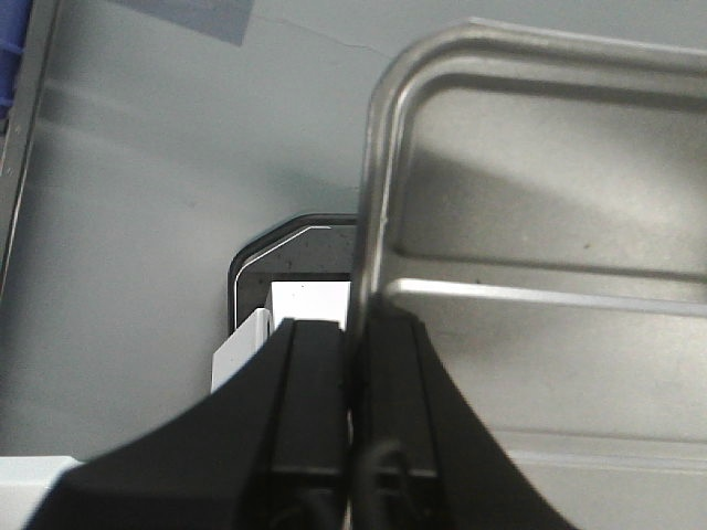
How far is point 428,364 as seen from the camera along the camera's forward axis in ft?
0.326

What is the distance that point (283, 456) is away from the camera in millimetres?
80

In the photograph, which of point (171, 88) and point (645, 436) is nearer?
point (645, 436)

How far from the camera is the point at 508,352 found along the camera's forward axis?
13.2cm

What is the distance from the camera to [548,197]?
0.393 ft

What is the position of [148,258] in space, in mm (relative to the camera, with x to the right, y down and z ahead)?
(-332, 31, 938)

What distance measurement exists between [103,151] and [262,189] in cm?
27.0

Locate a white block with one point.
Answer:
(304, 304)

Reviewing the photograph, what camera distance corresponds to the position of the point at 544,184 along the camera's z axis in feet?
0.392

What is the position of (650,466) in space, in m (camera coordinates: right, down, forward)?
(0.092, 0.067, 0.163)

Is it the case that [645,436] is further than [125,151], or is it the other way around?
[125,151]

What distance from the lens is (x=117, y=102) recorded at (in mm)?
913

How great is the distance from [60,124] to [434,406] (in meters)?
1.058

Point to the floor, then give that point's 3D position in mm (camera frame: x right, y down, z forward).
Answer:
[166,166], at (-288, -123, 895)

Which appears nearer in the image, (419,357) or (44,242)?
(419,357)

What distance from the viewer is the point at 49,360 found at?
1121mm

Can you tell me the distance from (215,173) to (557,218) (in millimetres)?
829

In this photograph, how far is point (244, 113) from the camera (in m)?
0.890
